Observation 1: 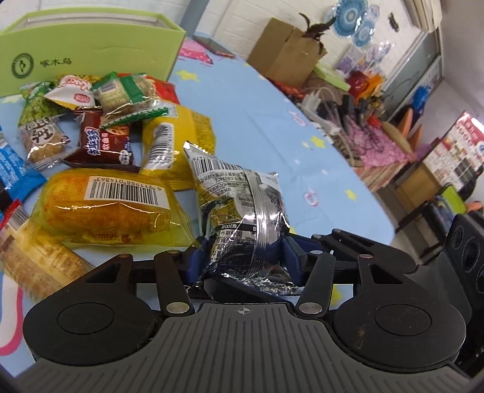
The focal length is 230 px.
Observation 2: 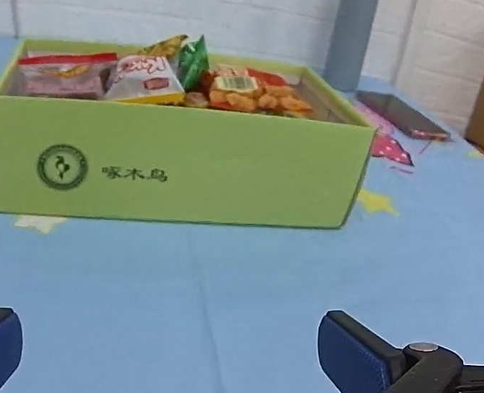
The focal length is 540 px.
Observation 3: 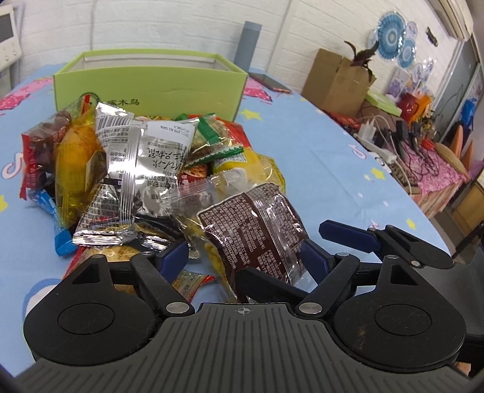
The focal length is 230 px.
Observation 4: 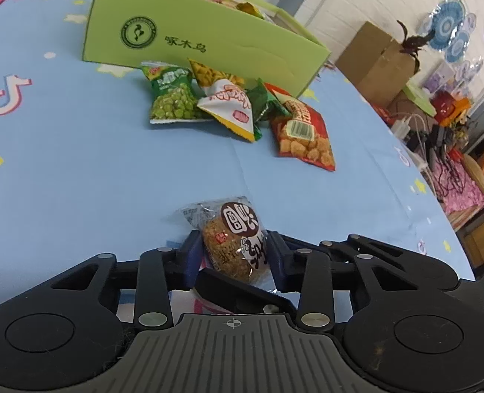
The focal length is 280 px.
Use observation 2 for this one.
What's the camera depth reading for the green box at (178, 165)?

Estimated at 14.8 in.

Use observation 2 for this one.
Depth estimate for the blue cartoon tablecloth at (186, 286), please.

Depth: 13.4 in.

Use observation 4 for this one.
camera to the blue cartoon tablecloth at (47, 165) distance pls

5.8 in from the camera.

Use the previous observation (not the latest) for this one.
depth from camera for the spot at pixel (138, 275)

3.0 in or so.

